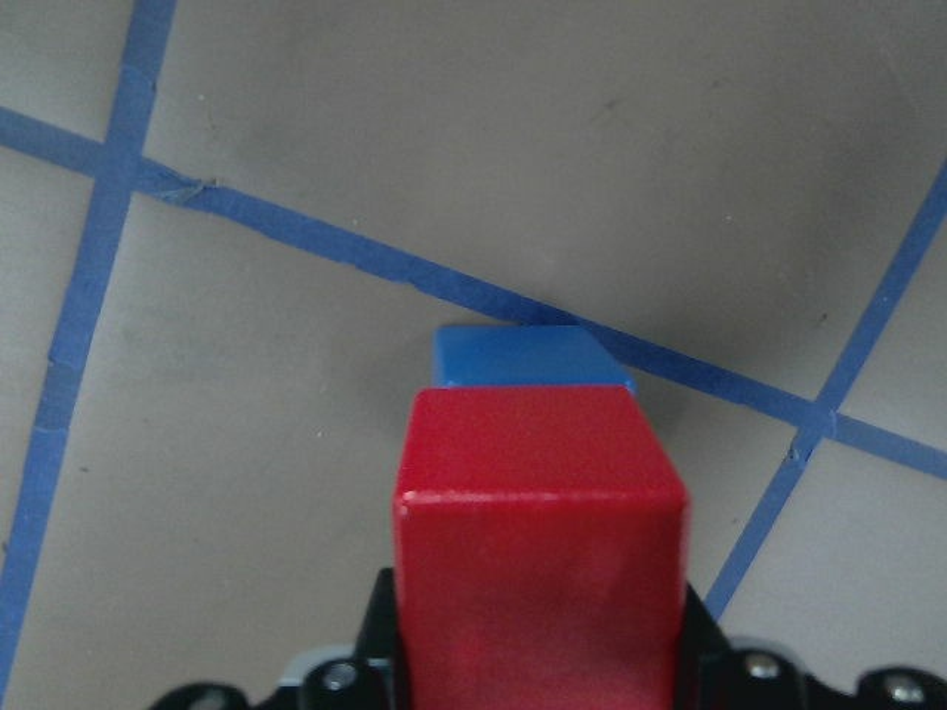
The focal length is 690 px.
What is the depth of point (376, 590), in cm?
14.2
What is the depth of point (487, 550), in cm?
12.3
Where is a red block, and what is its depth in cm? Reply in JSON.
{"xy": [540, 496], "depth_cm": 12.2}
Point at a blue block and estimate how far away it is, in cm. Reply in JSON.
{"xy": [475, 355], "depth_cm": 18.9}
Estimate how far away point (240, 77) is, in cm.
18.6
